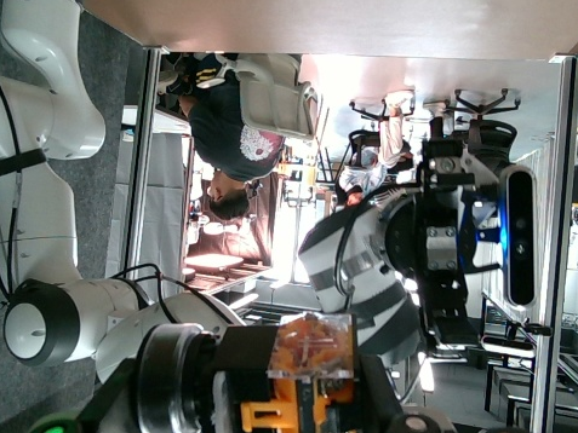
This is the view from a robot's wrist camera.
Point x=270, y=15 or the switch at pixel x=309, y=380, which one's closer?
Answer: switch at pixel x=309, y=380
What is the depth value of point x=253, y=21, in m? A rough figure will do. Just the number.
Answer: 1.13
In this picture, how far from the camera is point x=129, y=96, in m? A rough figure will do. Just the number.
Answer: 1.44
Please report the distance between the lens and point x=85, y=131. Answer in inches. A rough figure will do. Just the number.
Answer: 30
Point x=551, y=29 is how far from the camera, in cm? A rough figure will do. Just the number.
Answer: 105
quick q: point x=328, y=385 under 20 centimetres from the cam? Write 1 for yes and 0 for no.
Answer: 1
